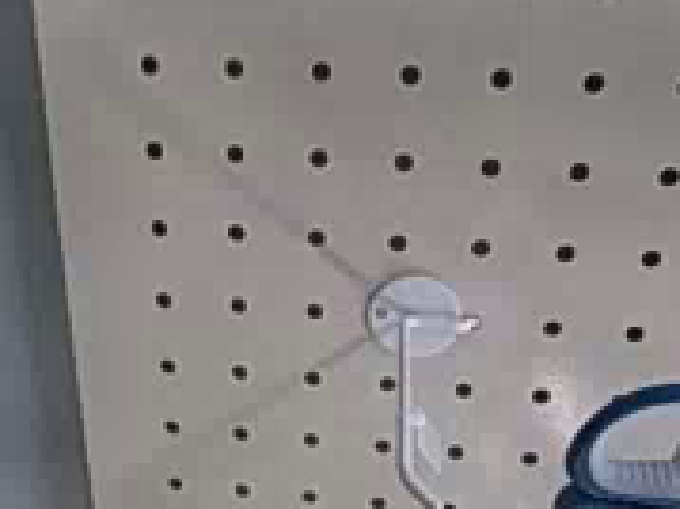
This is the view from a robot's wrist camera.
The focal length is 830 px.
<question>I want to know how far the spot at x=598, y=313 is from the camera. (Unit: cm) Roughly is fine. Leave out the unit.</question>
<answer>30</answer>
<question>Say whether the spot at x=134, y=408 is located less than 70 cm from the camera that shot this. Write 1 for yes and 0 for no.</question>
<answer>1</answer>
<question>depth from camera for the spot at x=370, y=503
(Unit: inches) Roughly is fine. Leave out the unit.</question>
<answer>13</answer>
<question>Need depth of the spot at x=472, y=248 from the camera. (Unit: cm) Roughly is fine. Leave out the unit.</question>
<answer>29</answer>
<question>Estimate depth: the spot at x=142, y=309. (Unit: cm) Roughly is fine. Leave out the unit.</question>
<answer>31</answer>
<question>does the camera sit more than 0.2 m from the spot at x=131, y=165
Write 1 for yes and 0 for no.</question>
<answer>1</answer>
